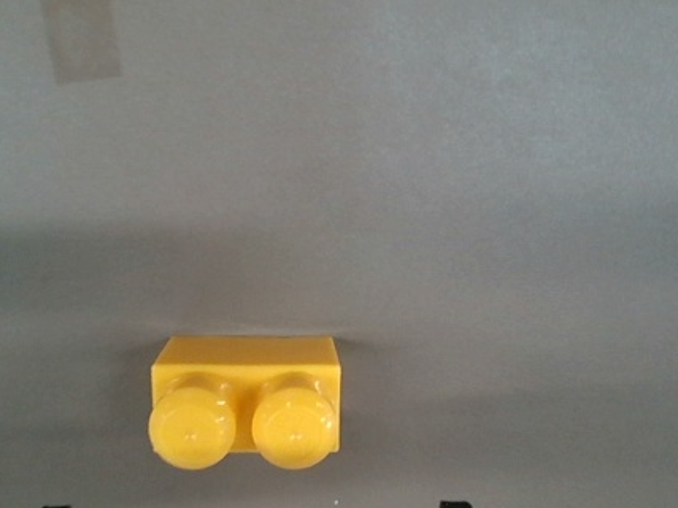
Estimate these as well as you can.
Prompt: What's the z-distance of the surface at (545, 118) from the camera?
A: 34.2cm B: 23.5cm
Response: B: 23.5cm

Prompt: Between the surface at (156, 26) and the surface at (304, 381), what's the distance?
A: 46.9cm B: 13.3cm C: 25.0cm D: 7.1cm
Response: B: 13.3cm

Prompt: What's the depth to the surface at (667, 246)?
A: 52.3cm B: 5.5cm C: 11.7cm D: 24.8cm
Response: D: 24.8cm

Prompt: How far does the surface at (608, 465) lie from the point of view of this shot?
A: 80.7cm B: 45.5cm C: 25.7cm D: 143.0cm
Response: C: 25.7cm

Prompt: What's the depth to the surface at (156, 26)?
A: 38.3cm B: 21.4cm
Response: B: 21.4cm

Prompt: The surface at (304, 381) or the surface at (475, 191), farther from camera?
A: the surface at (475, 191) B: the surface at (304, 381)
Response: A: the surface at (475, 191)

